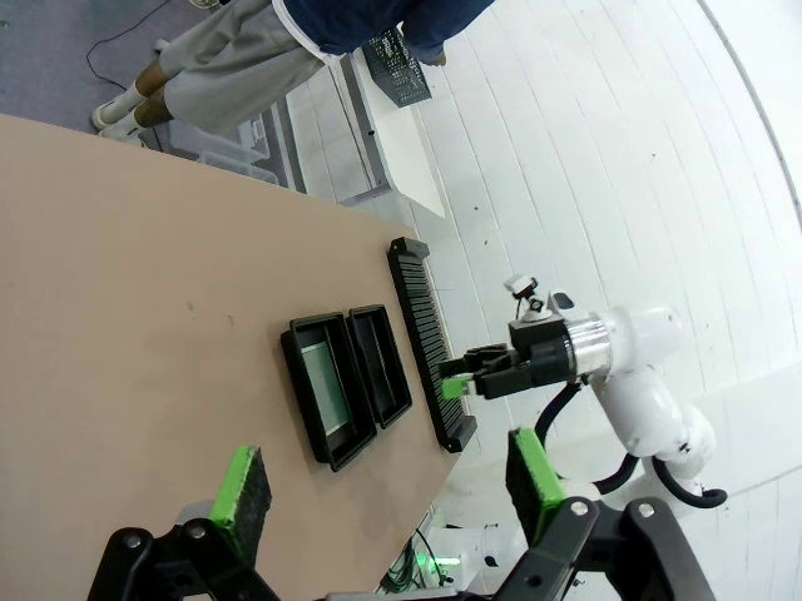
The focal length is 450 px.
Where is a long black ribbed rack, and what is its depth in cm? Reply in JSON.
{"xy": [455, 426], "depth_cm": 99.5}
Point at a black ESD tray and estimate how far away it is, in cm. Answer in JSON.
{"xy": [385, 363], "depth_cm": 78.2}
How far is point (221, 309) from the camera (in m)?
0.452
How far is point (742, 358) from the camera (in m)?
1.602
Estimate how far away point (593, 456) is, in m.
1.897
